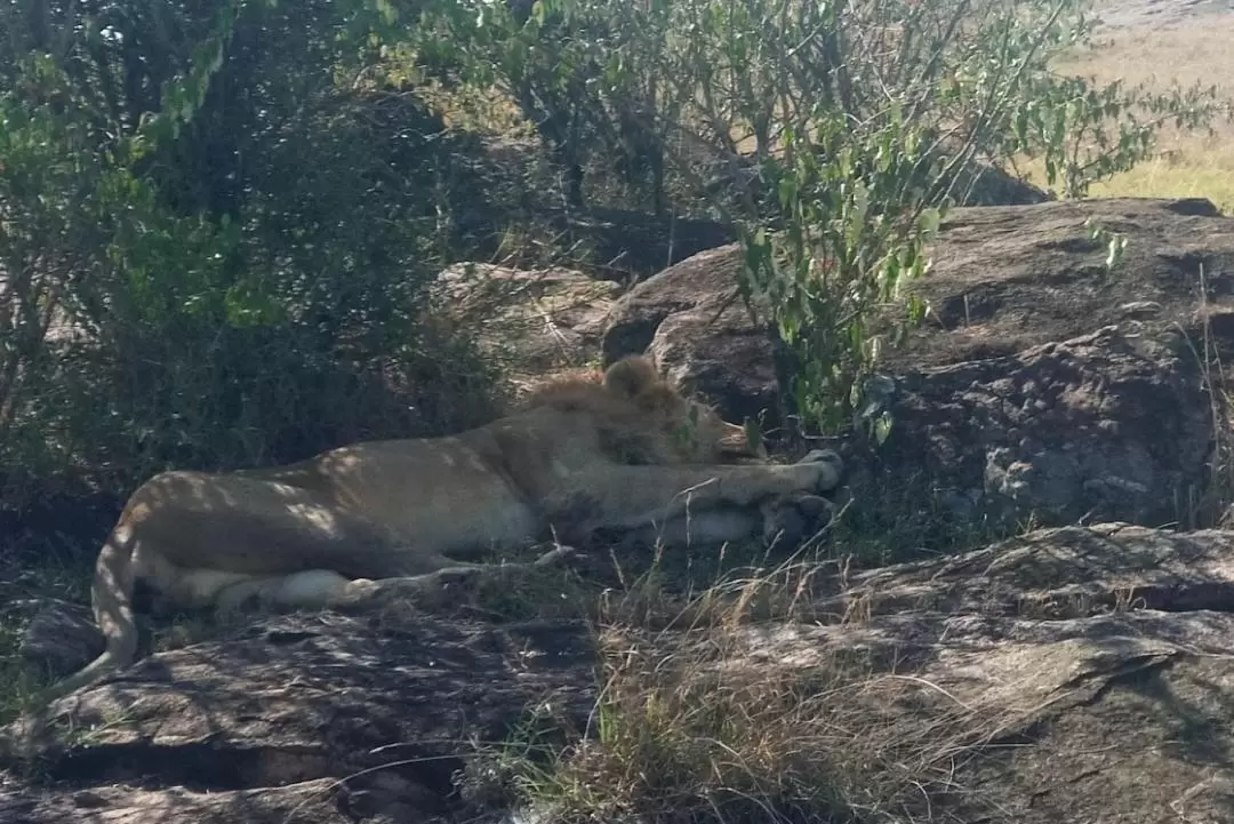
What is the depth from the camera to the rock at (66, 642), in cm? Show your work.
Edges: (25, 660), (84, 611)
Actual span across the view ≈ 24.4 cm
Span in pixels = √((84 - 25)² + (660 - 611)²) = 77 px
Focal length ≈ 1530 px
Distance from the camera = focal length × actual span / span in pixels = 1530 × 24.4 / 77 = 484.8 cm
